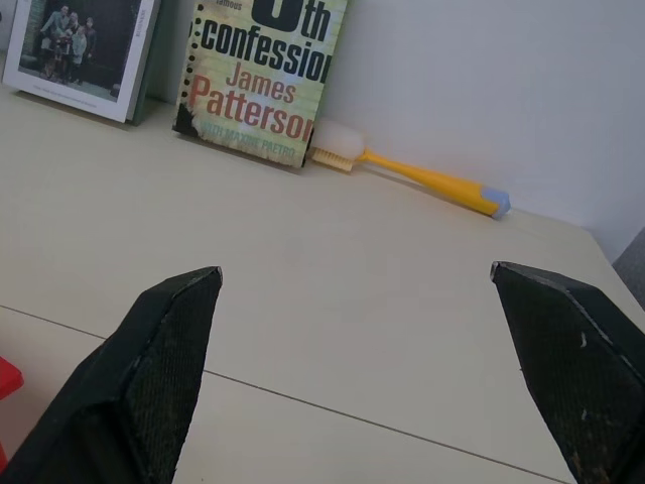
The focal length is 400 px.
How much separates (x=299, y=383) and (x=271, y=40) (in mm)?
403

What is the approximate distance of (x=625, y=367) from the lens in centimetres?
6.0

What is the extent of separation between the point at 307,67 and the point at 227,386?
1.300 ft

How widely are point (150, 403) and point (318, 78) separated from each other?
488 millimetres

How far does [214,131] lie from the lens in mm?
513

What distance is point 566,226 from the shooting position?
1.967 feet

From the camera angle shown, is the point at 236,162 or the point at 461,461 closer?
the point at 461,461

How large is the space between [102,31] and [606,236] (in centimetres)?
76.2

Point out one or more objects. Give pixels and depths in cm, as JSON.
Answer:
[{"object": "brush", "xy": [423, 180], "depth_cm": 56.2}]

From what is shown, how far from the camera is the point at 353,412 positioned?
24.2 cm

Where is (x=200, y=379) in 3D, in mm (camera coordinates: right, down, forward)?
(-26, 31, 89)

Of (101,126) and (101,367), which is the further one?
(101,126)

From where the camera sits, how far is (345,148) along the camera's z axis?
55.4cm

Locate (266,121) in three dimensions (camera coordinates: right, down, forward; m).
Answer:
(-0.064, -0.154, 0.508)

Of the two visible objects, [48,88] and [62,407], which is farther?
[48,88]

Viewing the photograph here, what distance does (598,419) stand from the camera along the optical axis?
0.215ft

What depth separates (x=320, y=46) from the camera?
1.578ft

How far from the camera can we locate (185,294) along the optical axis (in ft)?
0.263
